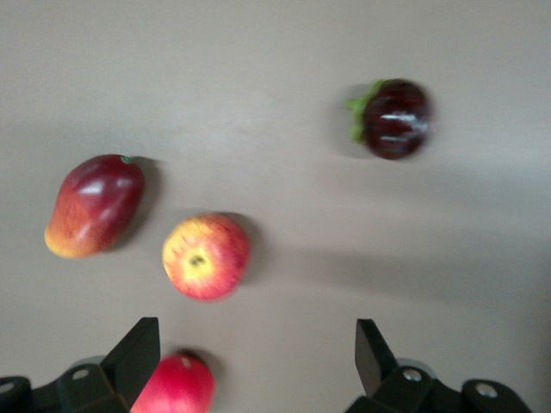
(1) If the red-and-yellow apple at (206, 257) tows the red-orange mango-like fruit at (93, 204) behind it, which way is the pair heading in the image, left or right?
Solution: Right.
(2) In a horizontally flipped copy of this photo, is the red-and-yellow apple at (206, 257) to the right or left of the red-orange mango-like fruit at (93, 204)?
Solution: Left.
